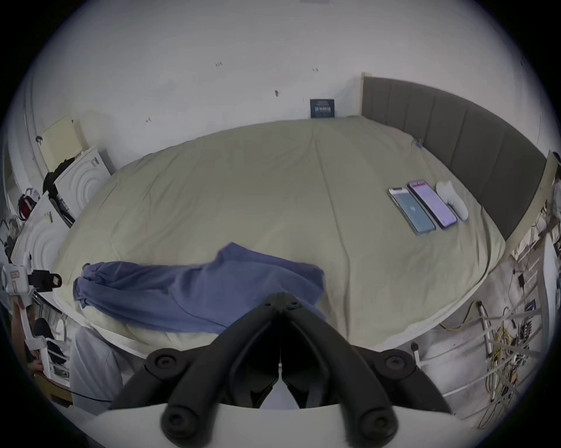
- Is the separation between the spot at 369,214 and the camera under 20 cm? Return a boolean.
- False
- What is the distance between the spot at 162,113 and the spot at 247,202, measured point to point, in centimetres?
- Around 117.7 cm.
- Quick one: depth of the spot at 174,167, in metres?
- Estimated at 0.599 m.
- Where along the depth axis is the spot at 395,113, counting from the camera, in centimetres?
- It's about 57.1 cm away.
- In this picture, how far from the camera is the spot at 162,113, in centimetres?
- I'd say 82.8 cm.
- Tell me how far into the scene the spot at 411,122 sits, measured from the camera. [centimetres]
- Depth: 48.7 cm.
